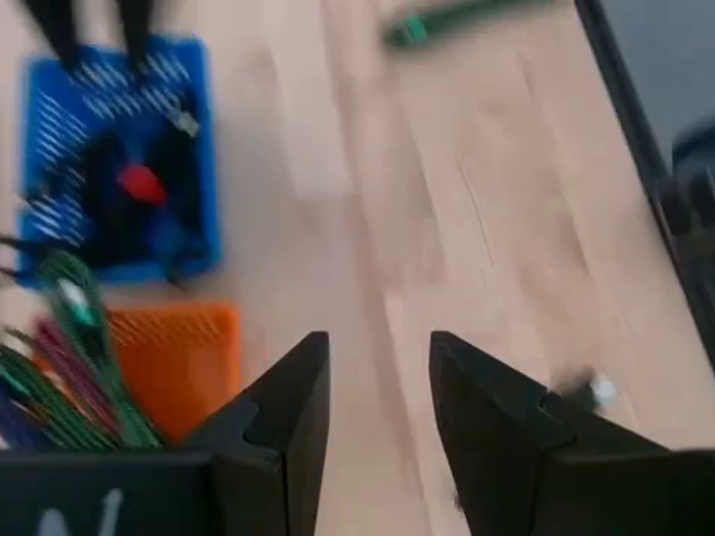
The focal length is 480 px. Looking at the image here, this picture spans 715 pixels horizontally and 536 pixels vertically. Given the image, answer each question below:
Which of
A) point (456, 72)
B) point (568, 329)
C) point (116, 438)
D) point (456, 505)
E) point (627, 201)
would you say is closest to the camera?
point (116, 438)

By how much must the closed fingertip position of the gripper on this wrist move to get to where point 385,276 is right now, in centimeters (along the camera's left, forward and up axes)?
(-1.2, 21.4, 1.5)

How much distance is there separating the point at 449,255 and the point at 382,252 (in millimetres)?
45

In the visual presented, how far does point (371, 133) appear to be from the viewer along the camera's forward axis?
1.156 feet

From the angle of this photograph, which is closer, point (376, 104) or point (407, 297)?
point (407, 297)

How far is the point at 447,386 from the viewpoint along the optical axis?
9.1 centimetres

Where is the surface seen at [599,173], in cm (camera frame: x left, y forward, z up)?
(-17.2, 34.9, 6.7)

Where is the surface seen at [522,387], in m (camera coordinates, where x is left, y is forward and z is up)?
(-0.026, 0.076, -0.019)

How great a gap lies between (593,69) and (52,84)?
0.385 metres

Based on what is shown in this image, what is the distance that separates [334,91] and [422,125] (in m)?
0.071

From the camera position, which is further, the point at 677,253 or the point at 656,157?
the point at 656,157

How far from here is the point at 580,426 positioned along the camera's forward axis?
64 millimetres

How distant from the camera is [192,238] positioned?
27.5 centimetres

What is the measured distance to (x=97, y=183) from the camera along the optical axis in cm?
30.4

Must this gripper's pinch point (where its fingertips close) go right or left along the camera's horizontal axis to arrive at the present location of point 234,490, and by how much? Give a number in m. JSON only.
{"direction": "left", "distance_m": 0.017}

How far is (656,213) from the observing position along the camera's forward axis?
13.20 inches

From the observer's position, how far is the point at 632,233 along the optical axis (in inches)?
13.31

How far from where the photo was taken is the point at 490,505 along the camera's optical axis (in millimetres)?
75

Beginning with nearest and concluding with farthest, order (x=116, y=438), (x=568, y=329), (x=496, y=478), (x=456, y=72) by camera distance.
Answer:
(x=496, y=478) < (x=116, y=438) < (x=568, y=329) < (x=456, y=72)

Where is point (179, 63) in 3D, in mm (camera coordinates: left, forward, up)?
(117, 311, 134)

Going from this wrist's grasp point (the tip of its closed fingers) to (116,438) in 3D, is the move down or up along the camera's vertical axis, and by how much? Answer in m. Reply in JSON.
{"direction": "down", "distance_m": 0.067}

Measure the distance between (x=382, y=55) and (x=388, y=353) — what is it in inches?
8.88

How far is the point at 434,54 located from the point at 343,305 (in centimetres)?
20.8

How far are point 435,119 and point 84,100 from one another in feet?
0.811

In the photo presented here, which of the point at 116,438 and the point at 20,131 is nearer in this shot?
the point at 116,438

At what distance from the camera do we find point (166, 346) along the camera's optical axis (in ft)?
0.950

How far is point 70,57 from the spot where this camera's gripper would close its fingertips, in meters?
0.212
